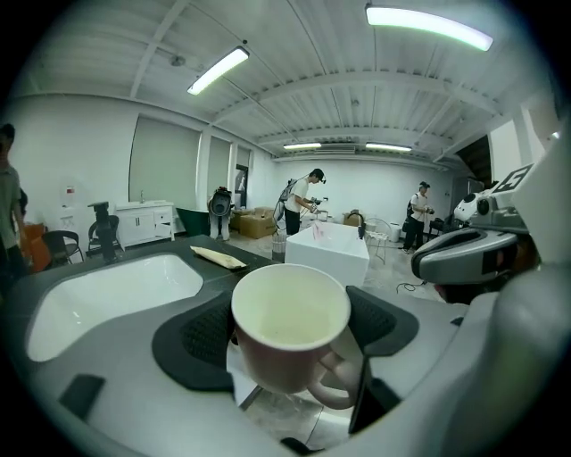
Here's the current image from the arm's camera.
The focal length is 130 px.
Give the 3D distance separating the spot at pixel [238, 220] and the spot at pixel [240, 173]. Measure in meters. 1.96
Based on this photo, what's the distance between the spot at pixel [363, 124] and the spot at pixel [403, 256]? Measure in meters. 3.23
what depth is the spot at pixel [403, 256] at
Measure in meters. 2.45
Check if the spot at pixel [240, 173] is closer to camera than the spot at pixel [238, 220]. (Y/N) N
